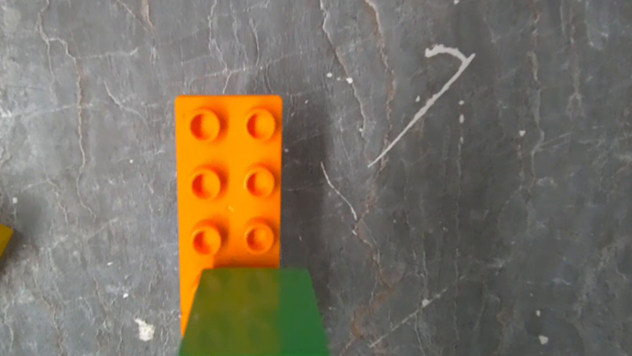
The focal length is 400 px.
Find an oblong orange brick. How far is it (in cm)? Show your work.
Location: (230, 180)
Edges: (178, 213), (280, 213)
Apparent size = 280 - 178 = 102 px
Real size: about 3.1 cm
Depth = focal length * real size / apparent size = 400 * 3.1 / 102 = 12.2 cm
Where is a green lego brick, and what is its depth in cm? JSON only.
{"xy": [253, 353], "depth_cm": 8.0}
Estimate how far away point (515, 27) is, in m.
0.187
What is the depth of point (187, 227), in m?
0.119
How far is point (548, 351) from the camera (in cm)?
22.1
